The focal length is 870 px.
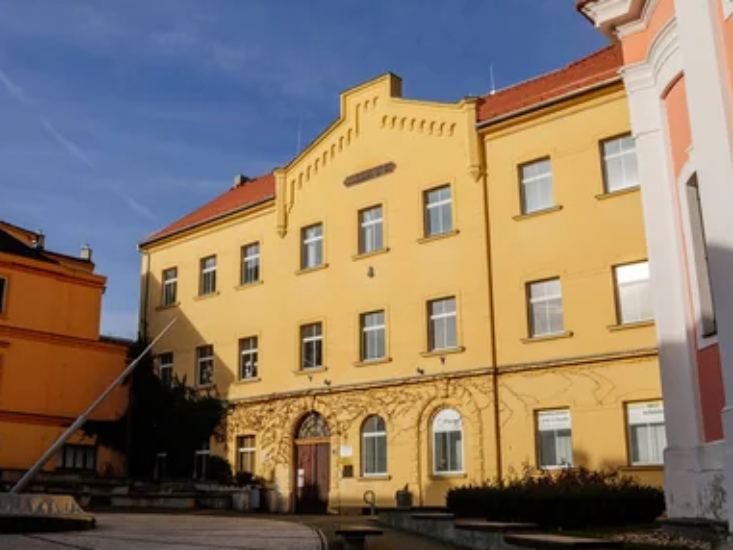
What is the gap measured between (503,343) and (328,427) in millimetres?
7292

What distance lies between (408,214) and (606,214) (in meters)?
6.87

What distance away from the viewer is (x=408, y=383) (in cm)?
2712

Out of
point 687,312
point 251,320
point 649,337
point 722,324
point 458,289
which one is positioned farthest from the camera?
point 251,320

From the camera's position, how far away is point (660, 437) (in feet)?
70.7

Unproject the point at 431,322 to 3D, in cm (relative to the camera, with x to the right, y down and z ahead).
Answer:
(201, 146, 2731)

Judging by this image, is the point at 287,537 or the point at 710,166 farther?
the point at 287,537

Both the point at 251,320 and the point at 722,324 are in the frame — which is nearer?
the point at 722,324

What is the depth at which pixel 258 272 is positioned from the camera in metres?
33.4

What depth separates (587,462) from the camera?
22694 millimetres

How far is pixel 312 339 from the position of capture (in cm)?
3076

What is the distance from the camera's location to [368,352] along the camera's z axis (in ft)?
94.9

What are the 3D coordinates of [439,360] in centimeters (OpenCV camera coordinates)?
(219, 258, 2655)

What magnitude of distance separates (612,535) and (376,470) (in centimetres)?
1520

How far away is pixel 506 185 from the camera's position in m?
26.3

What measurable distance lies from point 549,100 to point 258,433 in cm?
1536

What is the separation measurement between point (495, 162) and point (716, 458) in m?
16.0

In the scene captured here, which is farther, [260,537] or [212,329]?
[212,329]

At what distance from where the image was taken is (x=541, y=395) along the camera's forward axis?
2416 centimetres

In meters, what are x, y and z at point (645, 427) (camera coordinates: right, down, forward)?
(6.83, 3.76, 22.02)

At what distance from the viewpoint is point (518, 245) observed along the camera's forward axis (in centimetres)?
2560

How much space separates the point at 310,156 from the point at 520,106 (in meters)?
8.79

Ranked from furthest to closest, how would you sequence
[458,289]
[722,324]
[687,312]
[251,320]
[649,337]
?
[251,320] > [458,289] > [649,337] > [687,312] > [722,324]
